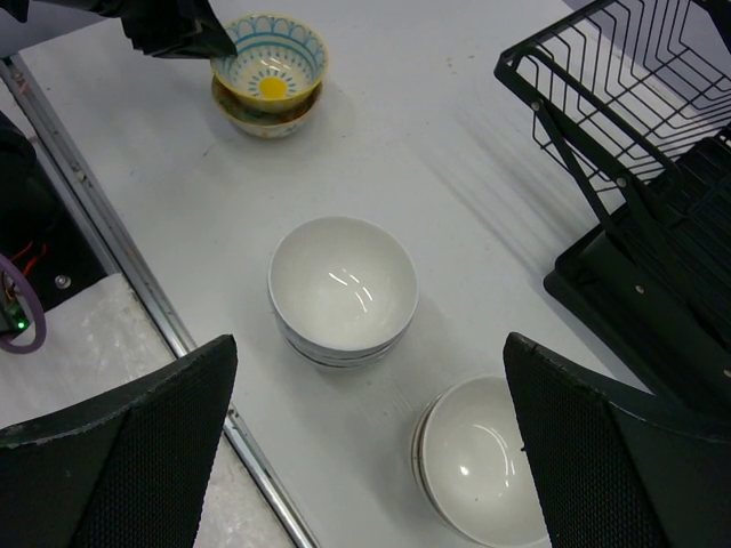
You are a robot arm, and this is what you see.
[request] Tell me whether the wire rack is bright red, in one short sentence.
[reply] No, the wire rack is black.
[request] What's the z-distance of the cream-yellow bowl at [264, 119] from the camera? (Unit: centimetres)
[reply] 49.5
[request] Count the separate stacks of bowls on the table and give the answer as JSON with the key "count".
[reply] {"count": 3}
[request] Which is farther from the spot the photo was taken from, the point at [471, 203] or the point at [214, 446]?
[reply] point at [471, 203]
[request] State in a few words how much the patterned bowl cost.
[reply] Can't tell from the photo.
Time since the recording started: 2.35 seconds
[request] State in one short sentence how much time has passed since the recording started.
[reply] 2.35 seconds have passed since the recording started.
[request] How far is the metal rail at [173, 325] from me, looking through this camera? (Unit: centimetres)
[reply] 43.1
